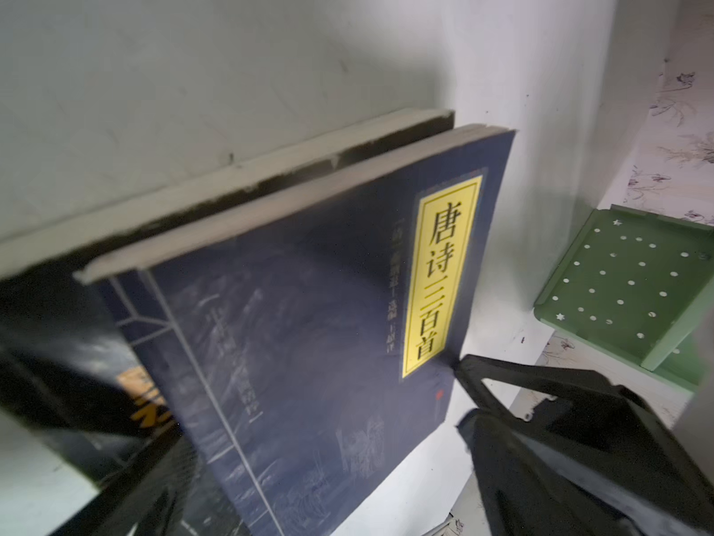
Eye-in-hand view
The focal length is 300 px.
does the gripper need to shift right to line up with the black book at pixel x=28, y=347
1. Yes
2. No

2

